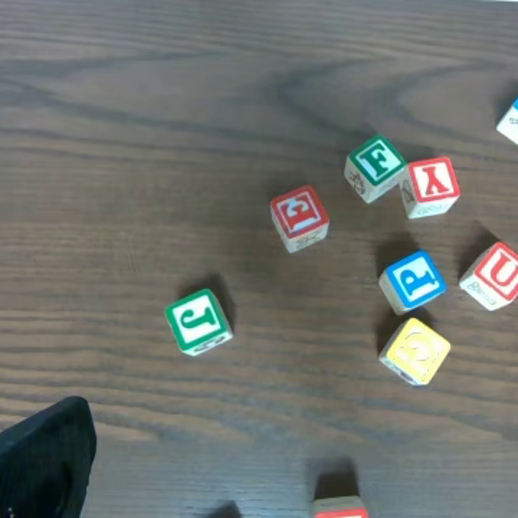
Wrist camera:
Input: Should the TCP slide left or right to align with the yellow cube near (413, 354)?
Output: From what I can see, right.
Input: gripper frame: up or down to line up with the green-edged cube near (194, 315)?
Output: Shift down.
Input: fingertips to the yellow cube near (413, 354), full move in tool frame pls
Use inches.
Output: Shift 2.3 inches to the right, 4.1 inches down and 6.2 inches forward.
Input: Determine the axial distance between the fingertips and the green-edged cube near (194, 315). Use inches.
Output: 6.7 inches.
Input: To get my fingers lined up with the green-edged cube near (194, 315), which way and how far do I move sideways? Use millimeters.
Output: Best guess: 73 millimeters to the left.
